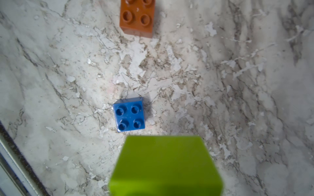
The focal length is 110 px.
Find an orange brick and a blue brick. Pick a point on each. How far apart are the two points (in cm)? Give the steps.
Orange brick: at (138, 17), depth ≈ 10.4 cm
Blue brick: at (129, 114), depth ≈ 12.1 cm
Offset in the image plane ≈ 8.9 cm
Depth offset = 12.1 - 10.4 = 1.7 cm
Total distance = √(offset in the image plane² + depth offset²) = √(8.9² + 1.7²) = 9.1 cm
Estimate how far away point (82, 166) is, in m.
0.153
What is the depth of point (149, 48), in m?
0.129
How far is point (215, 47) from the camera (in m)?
0.134
